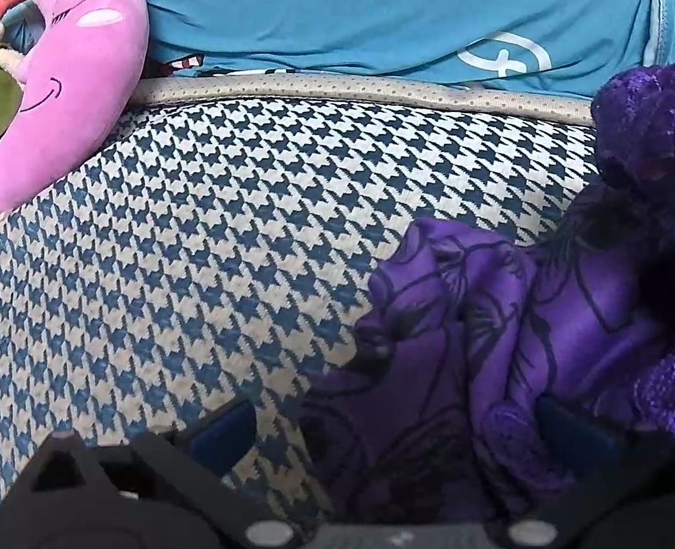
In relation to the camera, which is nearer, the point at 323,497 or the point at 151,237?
the point at 323,497

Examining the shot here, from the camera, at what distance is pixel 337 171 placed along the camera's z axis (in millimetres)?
290

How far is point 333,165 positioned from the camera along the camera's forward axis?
0.968 ft

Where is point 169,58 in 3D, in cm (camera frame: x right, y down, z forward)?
(-19.3, -23.8, 43.0)

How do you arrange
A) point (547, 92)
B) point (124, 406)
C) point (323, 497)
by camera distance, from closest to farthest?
point (323, 497), point (124, 406), point (547, 92)

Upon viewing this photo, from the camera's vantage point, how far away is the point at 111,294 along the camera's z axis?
261 mm

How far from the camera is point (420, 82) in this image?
342 millimetres

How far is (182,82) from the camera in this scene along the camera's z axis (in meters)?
0.400

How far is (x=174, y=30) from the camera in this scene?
0.410 metres

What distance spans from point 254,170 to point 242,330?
0.128 metres

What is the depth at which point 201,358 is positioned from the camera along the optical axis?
221 millimetres

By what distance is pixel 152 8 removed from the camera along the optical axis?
1.317 feet

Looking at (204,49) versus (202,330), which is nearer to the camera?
(202,330)

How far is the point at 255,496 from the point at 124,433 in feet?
0.260

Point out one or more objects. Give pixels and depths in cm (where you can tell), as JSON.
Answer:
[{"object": "houndstooth bed", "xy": [169, 244], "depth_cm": 27.7}, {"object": "purple garment", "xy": [588, 316]}]

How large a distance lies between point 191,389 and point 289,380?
0.170ft

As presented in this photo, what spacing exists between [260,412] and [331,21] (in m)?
0.325

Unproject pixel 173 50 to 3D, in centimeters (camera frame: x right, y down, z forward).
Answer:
(-18.8, -24.5, 42.3)
